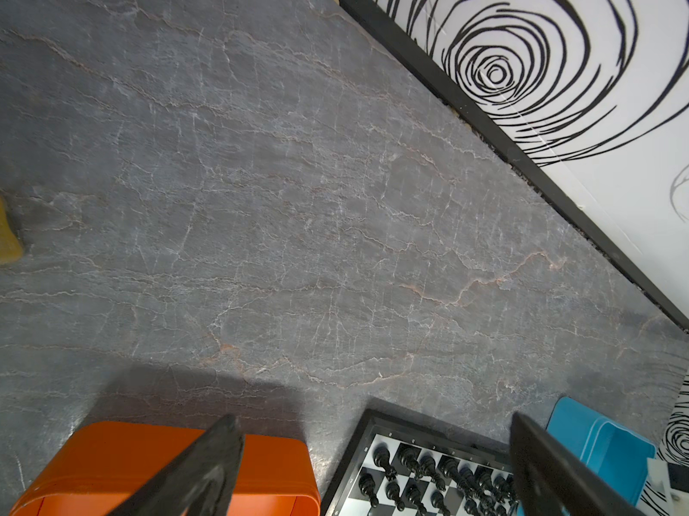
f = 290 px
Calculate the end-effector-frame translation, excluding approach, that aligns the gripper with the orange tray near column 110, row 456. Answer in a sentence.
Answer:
Shift 17.4 centimetres left and 10.4 centimetres down.
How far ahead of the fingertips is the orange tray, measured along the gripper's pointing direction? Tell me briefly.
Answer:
Close to 5.8 centimetres.
